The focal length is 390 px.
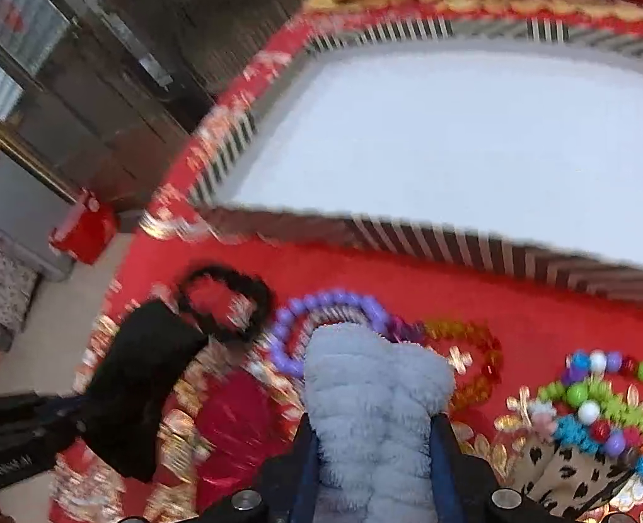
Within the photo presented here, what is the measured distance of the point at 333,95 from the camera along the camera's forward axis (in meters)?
0.345

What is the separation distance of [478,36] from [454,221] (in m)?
0.199

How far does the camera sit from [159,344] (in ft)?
0.668

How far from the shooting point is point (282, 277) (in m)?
0.254

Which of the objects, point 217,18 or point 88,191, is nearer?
point 217,18

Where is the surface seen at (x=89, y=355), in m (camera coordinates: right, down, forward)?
(-0.222, 0.077, 0.312)

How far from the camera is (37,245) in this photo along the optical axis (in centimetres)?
216.0

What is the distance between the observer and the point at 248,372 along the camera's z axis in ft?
0.689

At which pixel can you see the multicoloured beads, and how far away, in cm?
(628, 416), 11.9 cm

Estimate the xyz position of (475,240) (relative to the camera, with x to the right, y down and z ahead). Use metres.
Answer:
(0.069, -0.011, 0.168)

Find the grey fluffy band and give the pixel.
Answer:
(376, 434)

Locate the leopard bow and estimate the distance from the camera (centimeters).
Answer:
[572,466], 11.2 centimeters

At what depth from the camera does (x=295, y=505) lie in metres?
0.070

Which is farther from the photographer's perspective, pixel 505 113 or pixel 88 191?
pixel 88 191

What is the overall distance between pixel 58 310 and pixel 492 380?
9.218 ft

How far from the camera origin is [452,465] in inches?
3.08

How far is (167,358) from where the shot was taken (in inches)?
7.87

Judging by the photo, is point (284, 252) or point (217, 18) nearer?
point (284, 252)

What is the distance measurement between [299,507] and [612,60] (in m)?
0.362

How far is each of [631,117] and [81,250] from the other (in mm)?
2626
